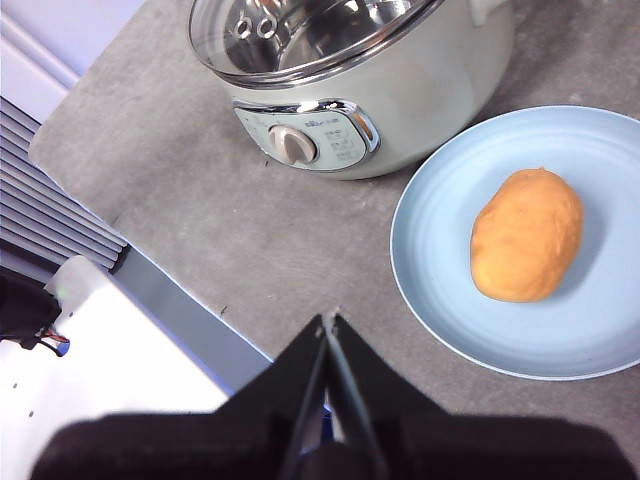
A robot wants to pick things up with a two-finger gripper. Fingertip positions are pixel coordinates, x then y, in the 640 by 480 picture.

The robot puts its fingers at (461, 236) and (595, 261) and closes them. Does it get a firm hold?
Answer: Yes

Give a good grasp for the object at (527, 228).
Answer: [[469, 216], [591, 268]]

